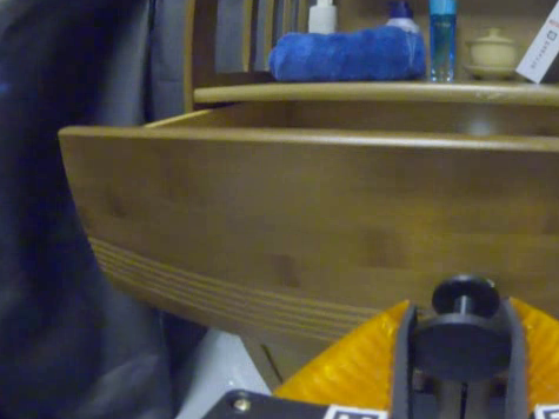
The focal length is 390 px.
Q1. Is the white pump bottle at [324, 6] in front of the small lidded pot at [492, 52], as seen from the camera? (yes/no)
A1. No

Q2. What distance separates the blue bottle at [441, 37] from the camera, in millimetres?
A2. I'd estimate 446 millimetres.

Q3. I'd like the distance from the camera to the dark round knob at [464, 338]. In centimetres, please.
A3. Depth: 10 centimetres.

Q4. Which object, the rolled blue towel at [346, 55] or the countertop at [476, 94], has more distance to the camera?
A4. The rolled blue towel sits farther back.

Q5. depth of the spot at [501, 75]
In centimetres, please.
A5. Estimated at 41 centimetres.

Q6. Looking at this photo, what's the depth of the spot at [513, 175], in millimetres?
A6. The spot at [513, 175] sits about 106 millimetres away.

